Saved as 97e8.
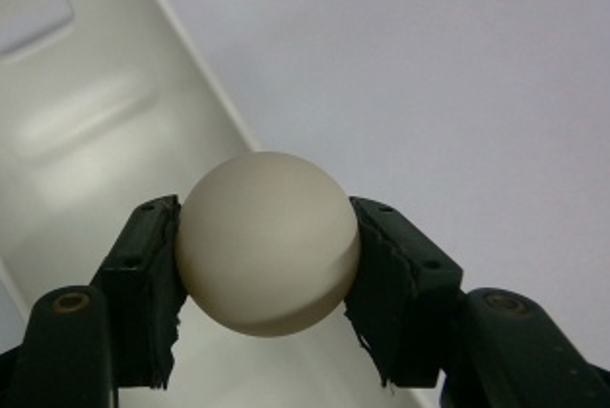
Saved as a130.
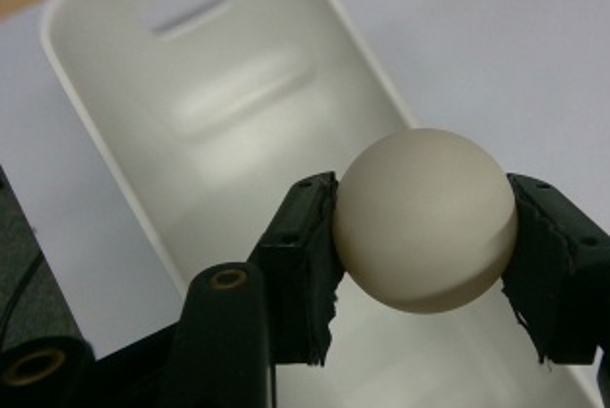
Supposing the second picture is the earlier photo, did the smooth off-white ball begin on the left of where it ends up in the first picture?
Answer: no
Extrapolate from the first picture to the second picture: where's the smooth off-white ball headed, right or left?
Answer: right
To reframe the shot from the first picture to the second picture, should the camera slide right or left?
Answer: left
